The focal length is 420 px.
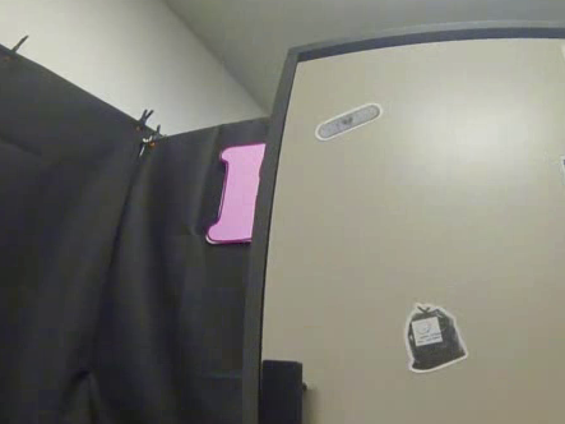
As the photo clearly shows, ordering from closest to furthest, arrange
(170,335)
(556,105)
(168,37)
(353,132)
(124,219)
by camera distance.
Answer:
(556,105), (353,132), (170,335), (124,219), (168,37)

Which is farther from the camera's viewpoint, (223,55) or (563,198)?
(223,55)

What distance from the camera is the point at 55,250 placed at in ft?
3.95

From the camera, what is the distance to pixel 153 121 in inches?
99.88

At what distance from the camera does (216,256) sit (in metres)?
1.10

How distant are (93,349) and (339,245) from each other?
1092mm

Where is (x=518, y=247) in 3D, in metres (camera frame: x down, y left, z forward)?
(0.023, -0.164, 0.247)

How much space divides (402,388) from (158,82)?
9.236 ft

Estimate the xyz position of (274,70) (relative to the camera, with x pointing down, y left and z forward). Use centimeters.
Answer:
(-126.7, 11.9, 305.3)

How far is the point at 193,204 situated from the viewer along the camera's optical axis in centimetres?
118.9

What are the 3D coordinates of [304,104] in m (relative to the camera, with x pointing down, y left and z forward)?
(-0.132, -0.018, 0.424)

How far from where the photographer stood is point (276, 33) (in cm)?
264.6

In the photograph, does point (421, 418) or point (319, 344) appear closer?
point (421, 418)

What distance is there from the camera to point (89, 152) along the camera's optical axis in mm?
1450

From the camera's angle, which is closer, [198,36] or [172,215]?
[172,215]

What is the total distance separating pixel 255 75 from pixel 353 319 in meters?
3.20

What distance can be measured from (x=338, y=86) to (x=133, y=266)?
0.98 metres

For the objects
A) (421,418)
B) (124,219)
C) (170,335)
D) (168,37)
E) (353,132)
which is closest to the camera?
(421,418)

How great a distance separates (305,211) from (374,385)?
17.3cm

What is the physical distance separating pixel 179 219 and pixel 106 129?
2.228ft

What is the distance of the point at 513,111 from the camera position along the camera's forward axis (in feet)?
0.98

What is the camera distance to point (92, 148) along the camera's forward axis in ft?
4.80

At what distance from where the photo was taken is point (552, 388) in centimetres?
19.1
